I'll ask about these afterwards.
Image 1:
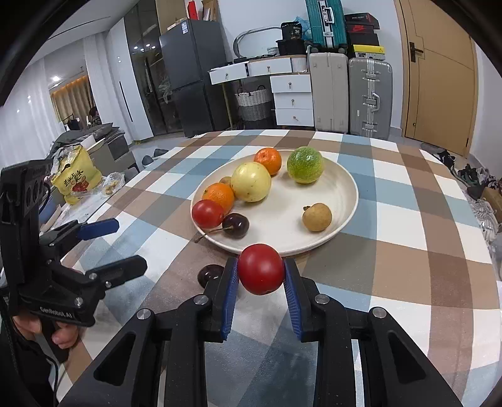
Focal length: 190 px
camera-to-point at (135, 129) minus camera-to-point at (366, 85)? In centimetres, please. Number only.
182

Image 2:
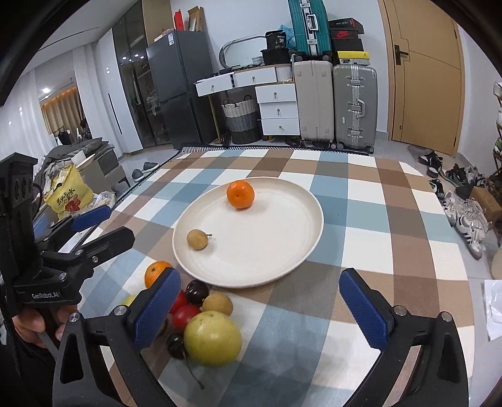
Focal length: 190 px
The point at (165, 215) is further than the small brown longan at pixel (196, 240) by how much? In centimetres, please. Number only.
11

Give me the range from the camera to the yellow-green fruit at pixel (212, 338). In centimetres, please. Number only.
14

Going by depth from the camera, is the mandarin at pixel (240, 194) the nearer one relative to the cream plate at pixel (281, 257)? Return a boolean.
false

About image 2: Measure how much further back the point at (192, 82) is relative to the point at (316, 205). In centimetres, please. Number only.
150

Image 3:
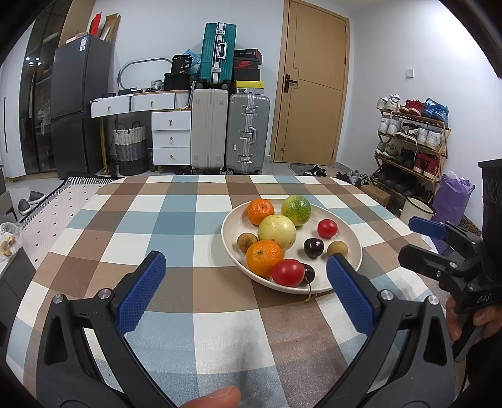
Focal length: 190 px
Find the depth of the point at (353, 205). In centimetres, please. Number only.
50

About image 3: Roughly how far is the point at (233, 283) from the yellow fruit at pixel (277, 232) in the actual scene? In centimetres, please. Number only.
10

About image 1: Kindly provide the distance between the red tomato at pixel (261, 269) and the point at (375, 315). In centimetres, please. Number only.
7

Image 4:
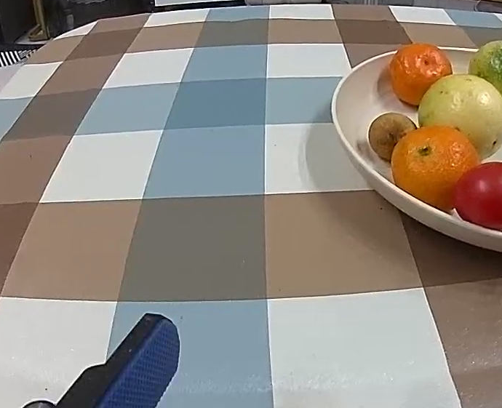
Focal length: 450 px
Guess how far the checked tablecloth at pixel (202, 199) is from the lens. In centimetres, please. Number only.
29

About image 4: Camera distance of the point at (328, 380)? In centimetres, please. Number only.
19

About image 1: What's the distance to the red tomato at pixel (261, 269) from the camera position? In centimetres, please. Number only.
11

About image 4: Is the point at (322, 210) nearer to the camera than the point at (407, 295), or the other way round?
point at (407, 295)

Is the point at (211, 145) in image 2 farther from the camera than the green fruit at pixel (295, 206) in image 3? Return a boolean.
true

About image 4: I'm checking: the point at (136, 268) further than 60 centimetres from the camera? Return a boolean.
false

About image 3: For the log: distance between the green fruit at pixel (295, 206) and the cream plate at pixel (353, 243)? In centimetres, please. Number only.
13

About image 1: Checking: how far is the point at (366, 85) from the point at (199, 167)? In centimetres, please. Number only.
164

